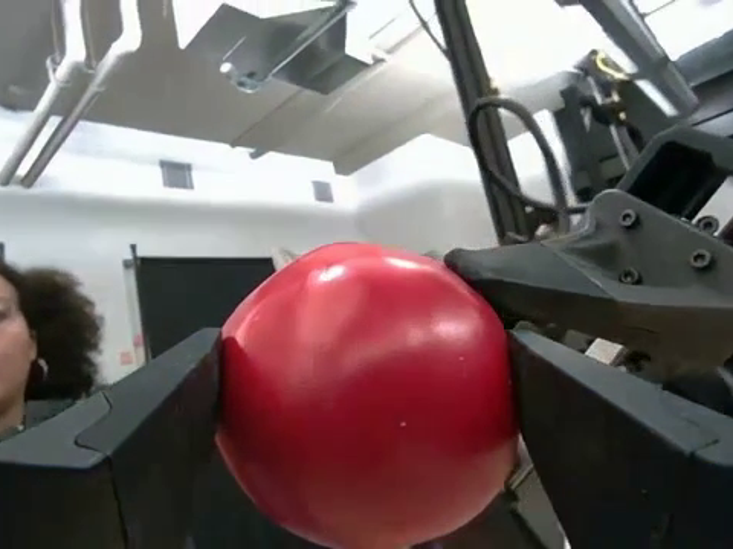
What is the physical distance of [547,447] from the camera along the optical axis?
0.09m

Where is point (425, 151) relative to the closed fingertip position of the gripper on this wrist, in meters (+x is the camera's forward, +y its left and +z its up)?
(3.800, -0.442, 0.966)

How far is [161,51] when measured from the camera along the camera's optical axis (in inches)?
105.64

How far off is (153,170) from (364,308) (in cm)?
389.3

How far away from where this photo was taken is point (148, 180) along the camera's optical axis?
3530 millimetres

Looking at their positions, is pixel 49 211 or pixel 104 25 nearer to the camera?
pixel 104 25

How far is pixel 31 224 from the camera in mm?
2973

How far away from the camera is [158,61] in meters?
2.78

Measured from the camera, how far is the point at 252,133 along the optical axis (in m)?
3.80

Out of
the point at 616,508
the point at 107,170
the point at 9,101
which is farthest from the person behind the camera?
the point at 107,170

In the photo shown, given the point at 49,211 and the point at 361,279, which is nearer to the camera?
the point at 361,279

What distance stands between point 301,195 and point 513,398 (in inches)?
170.45

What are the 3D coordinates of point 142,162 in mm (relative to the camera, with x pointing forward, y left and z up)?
(3532, 1626, 815)

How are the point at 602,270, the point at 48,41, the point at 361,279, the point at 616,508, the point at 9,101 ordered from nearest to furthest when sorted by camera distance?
1. the point at 616,508
2. the point at 361,279
3. the point at 602,270
4. the point at 48,41
5. the point at 9,101

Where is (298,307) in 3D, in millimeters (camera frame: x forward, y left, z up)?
(96, 13, -6)

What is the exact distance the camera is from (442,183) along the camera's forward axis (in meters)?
3.79

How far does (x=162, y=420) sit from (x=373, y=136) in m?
4.15

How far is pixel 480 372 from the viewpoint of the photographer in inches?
3.81

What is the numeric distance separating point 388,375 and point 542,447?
0.107 ft

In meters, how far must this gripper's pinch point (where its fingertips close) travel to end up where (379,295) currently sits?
0.02

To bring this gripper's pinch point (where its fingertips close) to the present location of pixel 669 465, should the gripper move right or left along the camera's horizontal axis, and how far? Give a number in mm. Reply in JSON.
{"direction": "right", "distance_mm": 36}

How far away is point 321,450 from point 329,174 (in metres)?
4.58

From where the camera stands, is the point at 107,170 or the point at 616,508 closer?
the point at 616,508

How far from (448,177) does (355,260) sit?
3763 mm

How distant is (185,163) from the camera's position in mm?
3746

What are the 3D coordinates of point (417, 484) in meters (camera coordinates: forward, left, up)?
(0.092, -0.009, -0.038)

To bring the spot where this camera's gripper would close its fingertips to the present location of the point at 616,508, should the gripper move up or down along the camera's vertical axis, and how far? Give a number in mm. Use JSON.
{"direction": "down", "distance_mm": 17}
